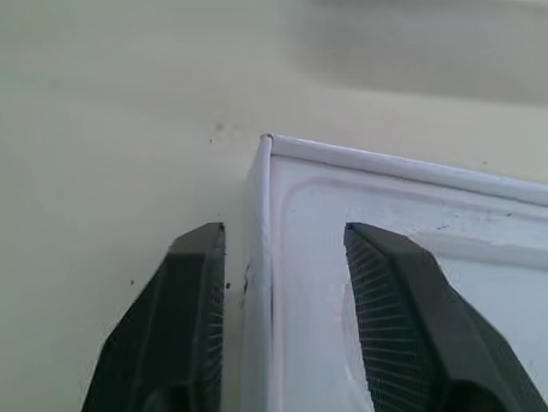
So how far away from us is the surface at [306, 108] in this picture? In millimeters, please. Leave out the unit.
151

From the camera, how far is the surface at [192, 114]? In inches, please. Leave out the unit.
5.4

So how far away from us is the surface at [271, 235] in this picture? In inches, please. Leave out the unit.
4.4

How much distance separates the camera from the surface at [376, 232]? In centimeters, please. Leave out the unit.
9.0

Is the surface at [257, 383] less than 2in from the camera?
Nope

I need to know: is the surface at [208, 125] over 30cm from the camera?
Nope

